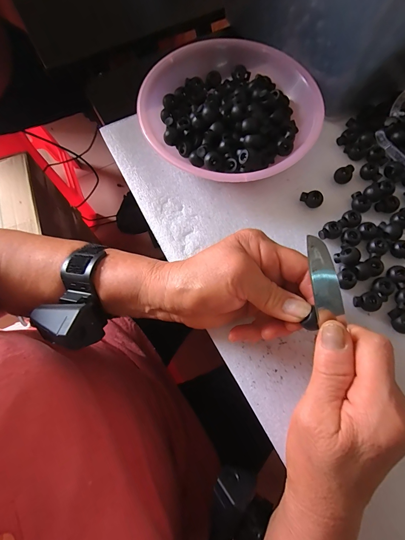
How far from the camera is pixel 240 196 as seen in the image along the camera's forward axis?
0.30 meters

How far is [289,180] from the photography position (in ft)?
1.00

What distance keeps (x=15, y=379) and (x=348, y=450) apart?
0.708 ft

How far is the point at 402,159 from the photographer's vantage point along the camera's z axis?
29.7 cm

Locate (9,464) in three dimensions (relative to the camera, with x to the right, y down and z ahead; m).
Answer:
(-0.116, 0.116, 0.166)

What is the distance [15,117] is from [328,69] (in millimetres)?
728

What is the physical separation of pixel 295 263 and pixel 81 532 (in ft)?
0.71

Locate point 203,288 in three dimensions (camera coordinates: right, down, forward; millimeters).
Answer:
(1, 13, 199)

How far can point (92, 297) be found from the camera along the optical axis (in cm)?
24.7

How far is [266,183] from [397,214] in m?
0.14

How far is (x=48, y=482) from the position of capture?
173mm

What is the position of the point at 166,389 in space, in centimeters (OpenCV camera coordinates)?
(-5.4, 17.6, 40.9)

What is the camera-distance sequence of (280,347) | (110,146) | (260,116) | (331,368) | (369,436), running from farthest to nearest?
(110,146), (260,116), (280,347), (331,368), (369,436)

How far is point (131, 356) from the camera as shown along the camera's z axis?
396 millimetres

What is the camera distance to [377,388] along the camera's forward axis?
0.16 metres

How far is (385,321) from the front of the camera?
0.26 meters

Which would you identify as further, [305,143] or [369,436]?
[305,143]

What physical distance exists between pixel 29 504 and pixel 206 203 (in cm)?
26.8

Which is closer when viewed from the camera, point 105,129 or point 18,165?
point 105,129

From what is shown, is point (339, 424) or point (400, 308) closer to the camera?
point (339, 424)

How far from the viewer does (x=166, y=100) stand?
31.8cm

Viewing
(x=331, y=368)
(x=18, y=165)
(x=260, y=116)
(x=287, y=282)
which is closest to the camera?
(x=331, y=368)

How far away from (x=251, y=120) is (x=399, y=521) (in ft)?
1.18
